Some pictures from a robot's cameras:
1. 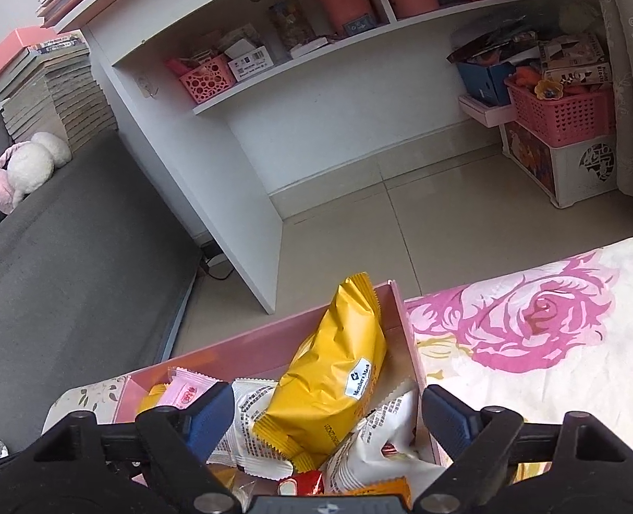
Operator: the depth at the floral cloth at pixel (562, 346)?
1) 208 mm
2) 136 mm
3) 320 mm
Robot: 1
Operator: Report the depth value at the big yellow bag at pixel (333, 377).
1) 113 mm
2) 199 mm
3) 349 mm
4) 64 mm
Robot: 2
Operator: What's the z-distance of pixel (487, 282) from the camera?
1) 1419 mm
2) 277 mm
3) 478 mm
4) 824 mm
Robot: 2
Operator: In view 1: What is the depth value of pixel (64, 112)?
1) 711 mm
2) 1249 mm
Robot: 1
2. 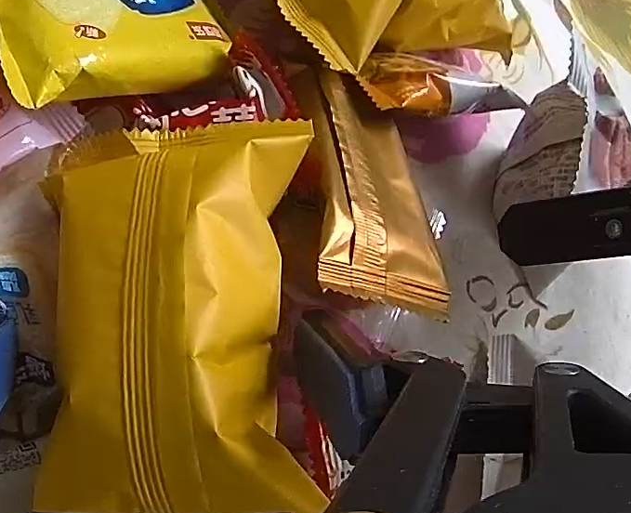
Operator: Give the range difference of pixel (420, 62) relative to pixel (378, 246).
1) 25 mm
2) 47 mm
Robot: 2
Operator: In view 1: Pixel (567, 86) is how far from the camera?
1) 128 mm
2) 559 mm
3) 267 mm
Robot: 2
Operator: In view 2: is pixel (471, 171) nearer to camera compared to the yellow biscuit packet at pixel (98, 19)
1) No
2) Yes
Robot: 1
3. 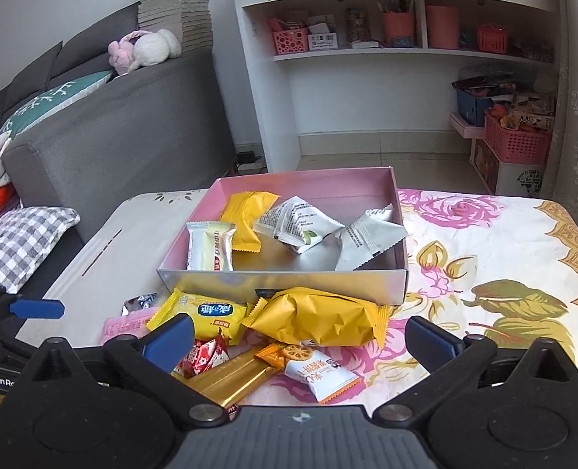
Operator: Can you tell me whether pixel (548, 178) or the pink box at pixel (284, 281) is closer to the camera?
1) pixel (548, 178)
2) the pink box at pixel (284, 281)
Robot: 2
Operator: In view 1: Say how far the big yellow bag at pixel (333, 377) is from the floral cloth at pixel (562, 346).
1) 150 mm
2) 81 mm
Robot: 1
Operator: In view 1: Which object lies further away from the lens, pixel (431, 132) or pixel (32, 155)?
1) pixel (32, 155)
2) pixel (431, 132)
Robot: 2
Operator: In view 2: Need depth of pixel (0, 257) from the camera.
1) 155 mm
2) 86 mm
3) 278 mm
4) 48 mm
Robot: 1
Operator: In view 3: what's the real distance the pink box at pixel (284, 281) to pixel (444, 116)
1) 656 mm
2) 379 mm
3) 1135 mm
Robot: 3
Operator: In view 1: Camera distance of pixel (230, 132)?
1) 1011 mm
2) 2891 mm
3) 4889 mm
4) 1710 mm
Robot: 1
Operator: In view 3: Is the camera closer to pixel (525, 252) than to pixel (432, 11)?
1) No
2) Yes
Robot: 2
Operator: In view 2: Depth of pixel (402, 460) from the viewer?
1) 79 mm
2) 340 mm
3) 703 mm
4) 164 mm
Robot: 1
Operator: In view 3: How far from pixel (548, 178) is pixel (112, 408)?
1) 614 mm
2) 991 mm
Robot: 2
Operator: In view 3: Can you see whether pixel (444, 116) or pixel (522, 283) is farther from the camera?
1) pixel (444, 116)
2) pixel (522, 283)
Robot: 1
